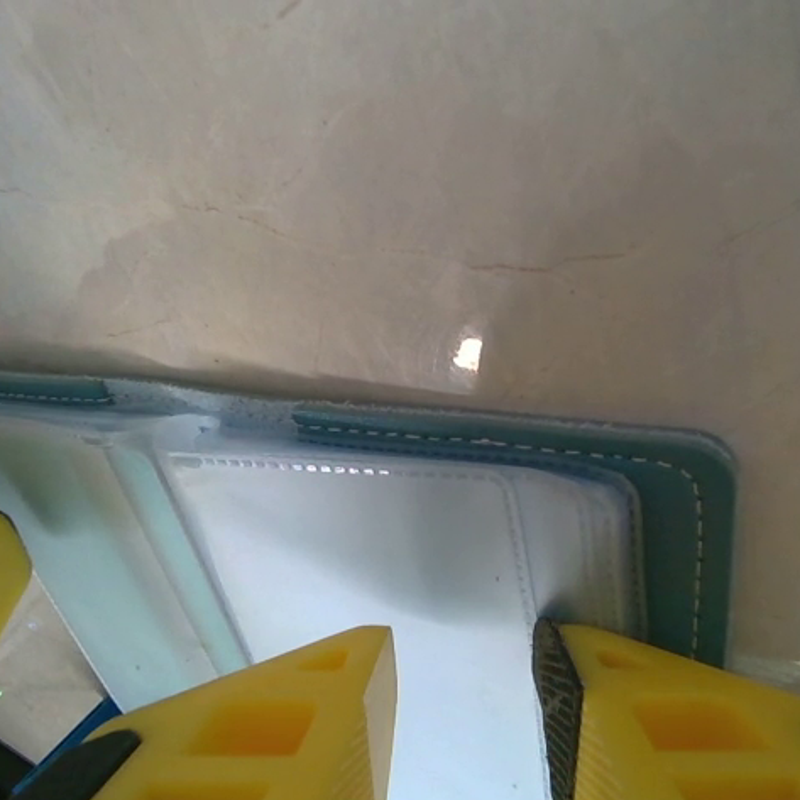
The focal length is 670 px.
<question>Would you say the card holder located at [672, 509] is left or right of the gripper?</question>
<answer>My answer: right.</answer>
